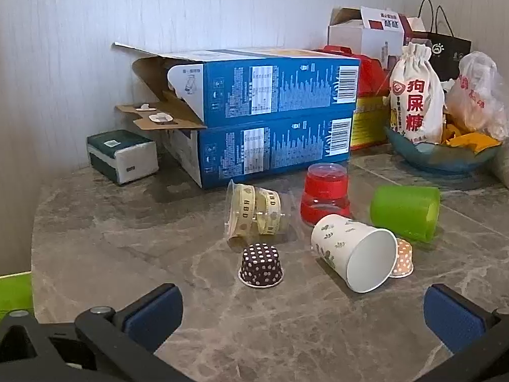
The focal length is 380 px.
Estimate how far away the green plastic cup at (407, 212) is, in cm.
50.5
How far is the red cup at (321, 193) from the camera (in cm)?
50.4
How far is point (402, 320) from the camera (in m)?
0.353
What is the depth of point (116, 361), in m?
0.068
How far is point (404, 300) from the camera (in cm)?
38.0
